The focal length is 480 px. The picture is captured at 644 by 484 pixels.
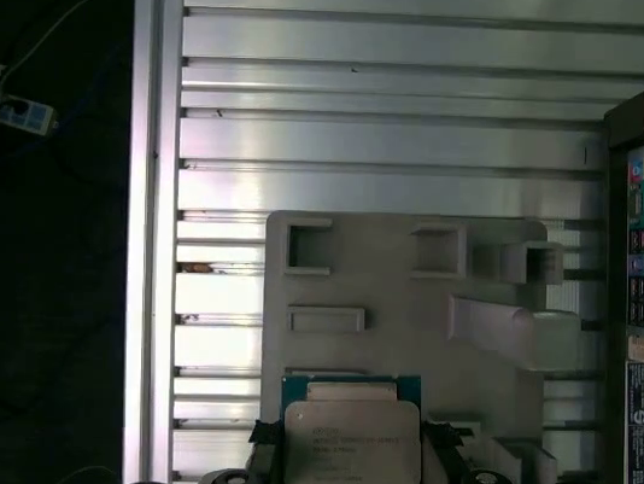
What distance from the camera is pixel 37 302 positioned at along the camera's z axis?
45.15 inches

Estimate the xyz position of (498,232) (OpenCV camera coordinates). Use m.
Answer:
(0.137, -0.007, 0.368)

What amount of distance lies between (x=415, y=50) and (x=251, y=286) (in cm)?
22.5

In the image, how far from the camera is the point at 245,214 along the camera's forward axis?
37.0cm

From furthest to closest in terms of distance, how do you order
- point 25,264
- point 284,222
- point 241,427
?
point 25,264
point 241,427
point 284,222

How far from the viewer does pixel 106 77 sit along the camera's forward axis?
118.4 cm

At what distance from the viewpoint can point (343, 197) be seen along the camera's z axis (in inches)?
14.55

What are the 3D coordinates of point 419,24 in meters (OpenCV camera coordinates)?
(0.077, -0.171, 0.380)

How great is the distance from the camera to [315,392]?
0.478 feet

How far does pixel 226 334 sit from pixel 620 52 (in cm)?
38.4

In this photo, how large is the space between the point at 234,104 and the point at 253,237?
10.4 cm

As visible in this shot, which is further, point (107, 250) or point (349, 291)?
point (107, 250)

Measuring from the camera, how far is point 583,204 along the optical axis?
0.38 metres

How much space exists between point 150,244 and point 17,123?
40.78 inches

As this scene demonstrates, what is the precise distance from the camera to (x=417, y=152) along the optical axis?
374 mm

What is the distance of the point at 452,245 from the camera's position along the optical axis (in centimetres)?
33.8

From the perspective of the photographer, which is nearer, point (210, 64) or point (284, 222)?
point (284, 222)

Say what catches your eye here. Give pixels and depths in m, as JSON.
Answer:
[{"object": "ribbed metal table", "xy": [398, 108], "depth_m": 0.376}, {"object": "cpu", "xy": [350, 461], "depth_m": 0.141}, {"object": "grey fixture plate", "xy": [398, 266], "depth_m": 0.362}]
